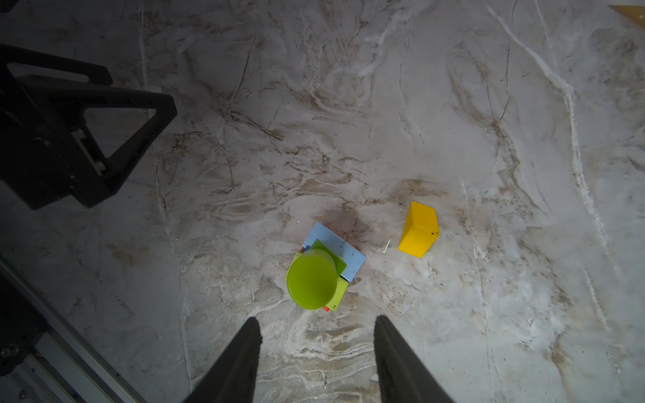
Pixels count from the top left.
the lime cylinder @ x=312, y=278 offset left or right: Left by 2 millimeters.
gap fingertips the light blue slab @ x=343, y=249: 137 millimeters.
